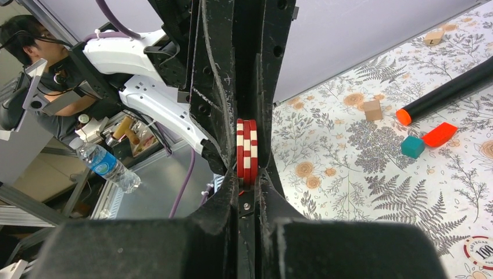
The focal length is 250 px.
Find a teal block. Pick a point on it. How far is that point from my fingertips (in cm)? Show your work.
Where the fingertips would meet: at (247, 173), depth ≈ 14.9 cm
Teal block: at (413, 143), depth ≈ 41.8 cm
Ahead = object depth - fingertip depth = 41.8 - 14.9 = 26.9 cm
Right of the fingertips ≈ 27.7 cm
Down from the fingertips ≈ -1.6 cm
Total distance = √(ahead² + right² + down²) = √(26.9² + 27.7² + (-1.6)²) = 38.6 cm
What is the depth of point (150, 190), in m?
0.74
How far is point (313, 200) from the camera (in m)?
0.46
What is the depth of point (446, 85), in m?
0.46
